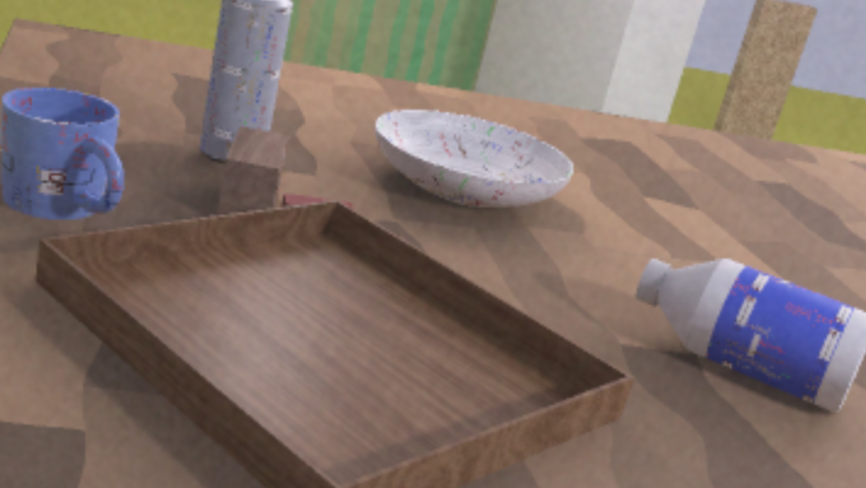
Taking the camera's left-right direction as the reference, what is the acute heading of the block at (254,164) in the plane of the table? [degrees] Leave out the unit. 88
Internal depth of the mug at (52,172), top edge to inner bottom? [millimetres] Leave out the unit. 62
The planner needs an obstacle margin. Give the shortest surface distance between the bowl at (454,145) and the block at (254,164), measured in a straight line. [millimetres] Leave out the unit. 90
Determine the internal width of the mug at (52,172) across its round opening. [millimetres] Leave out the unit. 67
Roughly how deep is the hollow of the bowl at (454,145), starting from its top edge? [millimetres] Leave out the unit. 38
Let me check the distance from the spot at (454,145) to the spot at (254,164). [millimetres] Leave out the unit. 284
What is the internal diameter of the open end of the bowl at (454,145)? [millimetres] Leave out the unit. 166
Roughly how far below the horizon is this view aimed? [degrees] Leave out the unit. 22
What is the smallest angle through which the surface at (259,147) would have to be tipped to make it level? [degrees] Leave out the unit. 0
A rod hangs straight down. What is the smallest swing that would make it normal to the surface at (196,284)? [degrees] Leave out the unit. 0
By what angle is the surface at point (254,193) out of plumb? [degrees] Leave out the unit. 0
